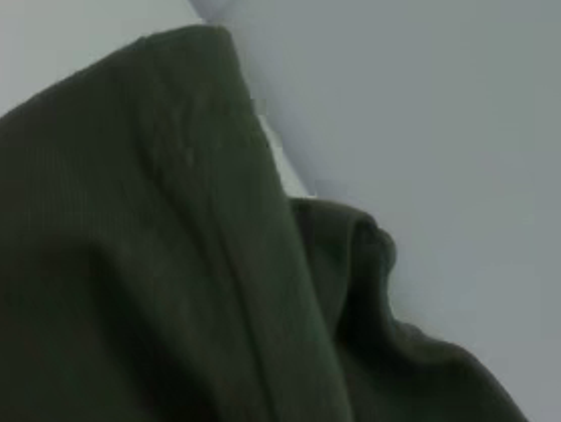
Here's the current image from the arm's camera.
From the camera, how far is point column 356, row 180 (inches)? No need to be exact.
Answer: The camera is 30 in from point column 356, row 180.
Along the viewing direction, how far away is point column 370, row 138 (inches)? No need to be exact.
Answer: Around 30 in.
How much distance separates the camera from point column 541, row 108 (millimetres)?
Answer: Maybe 709 mm.
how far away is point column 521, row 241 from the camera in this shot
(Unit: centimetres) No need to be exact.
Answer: Its depth is about 71 cm.
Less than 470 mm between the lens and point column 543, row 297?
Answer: no
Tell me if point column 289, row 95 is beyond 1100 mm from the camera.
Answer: no
